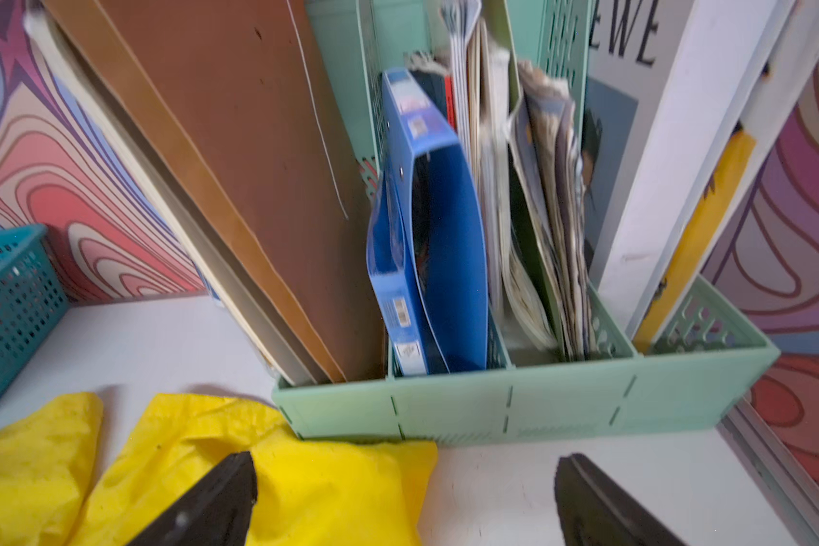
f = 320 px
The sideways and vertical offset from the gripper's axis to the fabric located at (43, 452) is 32.3 centimeters left and 15.4 centimeters down.
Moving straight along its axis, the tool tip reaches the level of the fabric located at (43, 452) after 12.5 centimeters.
